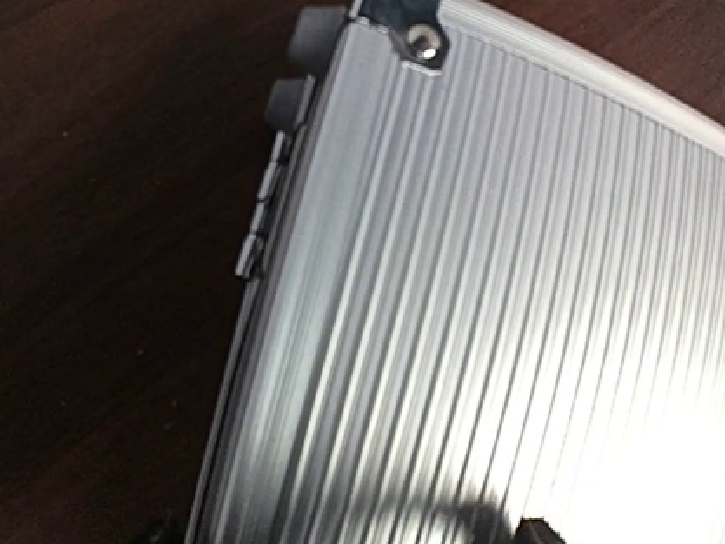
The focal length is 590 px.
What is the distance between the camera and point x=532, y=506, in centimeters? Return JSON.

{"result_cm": 9.8}

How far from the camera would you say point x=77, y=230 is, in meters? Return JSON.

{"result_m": 0.138}

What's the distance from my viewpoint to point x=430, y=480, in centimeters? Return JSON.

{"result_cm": 9.3}

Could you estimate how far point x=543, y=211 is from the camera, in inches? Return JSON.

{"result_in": 4.1}

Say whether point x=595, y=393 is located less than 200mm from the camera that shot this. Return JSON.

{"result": true}

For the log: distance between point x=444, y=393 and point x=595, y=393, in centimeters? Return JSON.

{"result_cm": 3.2}

